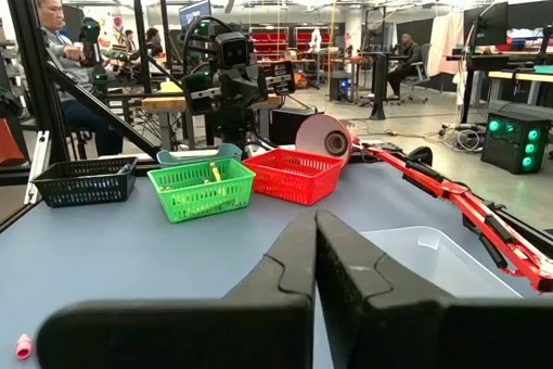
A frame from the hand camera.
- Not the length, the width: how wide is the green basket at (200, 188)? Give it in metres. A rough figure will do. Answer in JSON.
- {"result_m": 0.14}
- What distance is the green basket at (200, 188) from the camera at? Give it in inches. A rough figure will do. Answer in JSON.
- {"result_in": 20}
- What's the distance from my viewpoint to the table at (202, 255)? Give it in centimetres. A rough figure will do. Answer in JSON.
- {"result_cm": 44}
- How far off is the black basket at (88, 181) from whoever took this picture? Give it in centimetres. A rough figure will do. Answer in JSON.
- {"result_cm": 58}
